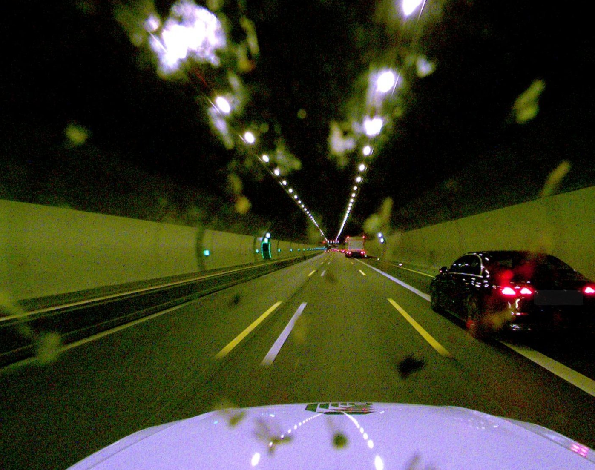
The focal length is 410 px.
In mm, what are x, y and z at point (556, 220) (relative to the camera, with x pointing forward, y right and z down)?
(11961, 7955, -438)

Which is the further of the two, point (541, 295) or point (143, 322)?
point (143, 322)

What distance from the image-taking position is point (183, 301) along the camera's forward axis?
12.3 meters

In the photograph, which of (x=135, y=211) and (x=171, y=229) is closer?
(x=135, y=211)

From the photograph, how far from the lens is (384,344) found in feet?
20.7

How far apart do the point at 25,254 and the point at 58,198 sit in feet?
7.39

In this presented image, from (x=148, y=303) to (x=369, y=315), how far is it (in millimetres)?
5440

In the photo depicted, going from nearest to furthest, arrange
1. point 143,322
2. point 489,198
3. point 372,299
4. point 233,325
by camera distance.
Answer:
point 233,325 → point 143,322 → point 372,299 → point 489,198

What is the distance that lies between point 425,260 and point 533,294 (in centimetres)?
2683

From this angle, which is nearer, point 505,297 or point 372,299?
point 505,297

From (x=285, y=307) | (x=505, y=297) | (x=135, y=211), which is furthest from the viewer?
(x=135, y=211)

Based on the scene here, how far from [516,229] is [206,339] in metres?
12.7

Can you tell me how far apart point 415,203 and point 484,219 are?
1105 cm

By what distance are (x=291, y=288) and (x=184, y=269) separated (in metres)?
13.2

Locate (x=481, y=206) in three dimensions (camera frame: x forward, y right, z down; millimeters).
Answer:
(17636, 8222, -1260)

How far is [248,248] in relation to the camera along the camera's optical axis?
153 feet

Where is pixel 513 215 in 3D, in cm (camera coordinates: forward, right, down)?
(1489, 819, -72)

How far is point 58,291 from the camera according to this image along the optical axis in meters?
14.5

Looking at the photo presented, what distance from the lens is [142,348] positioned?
645 centimetres

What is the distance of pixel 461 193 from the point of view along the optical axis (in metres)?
19.2

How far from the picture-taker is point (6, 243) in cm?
1340

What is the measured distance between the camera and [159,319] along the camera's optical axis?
30.2ft

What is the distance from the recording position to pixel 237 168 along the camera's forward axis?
2727 cm
